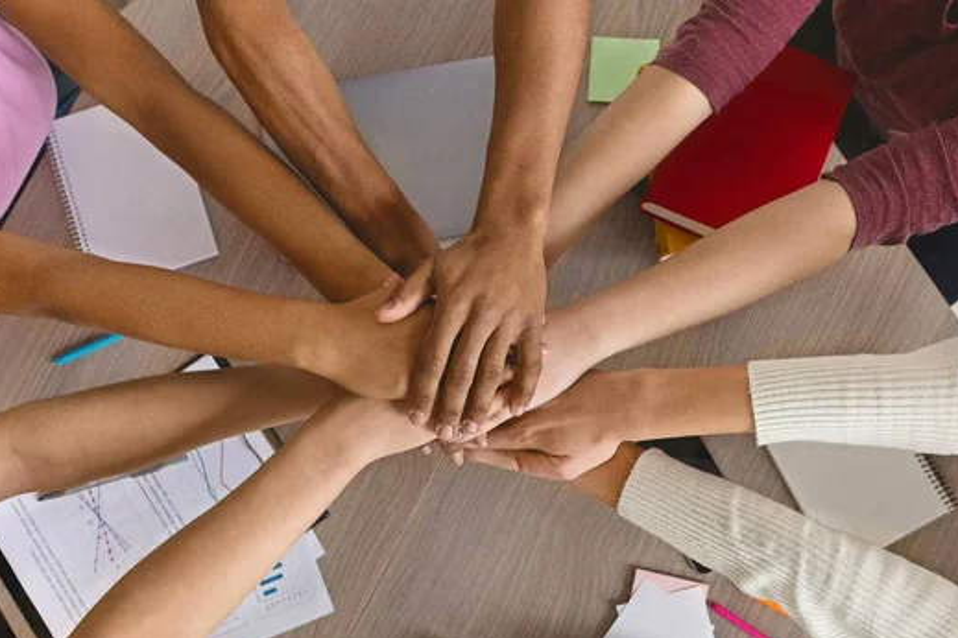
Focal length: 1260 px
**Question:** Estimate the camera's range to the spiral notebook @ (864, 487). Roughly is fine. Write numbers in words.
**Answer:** One hundred eight centimetres

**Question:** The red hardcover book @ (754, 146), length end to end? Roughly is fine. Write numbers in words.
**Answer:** Twenty-one centimetres

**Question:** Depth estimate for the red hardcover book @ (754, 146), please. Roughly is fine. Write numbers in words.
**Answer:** One hundred eleven centimetres

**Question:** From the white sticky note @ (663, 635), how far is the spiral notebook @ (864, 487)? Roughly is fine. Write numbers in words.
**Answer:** Twenty-one centimetres

